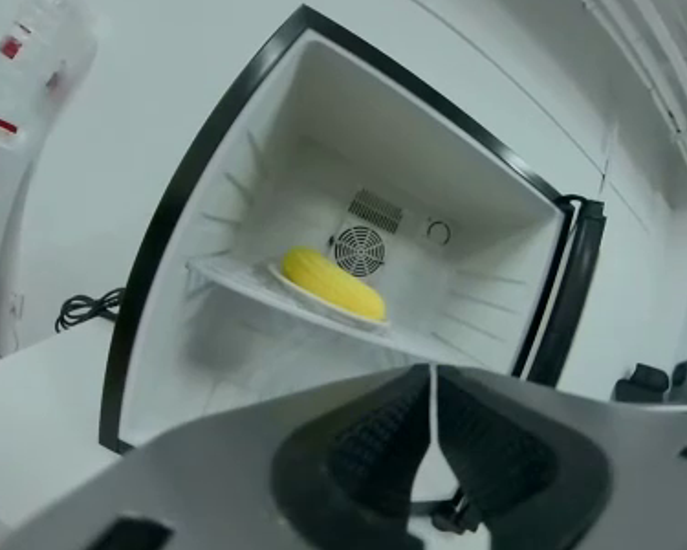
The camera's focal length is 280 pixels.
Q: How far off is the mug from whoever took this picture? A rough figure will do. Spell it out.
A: Not in this picture
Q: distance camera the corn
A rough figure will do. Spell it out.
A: Thirty-one centimetres
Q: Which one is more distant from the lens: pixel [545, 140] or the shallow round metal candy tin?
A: No shallow round metal candy tin visible
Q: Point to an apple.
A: Not in frame
